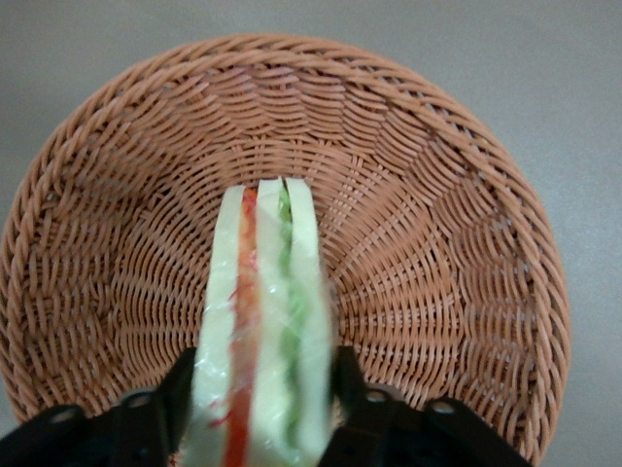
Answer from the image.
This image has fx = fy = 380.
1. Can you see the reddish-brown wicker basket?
yes
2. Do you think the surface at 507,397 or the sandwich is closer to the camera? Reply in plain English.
It's the sandwich.
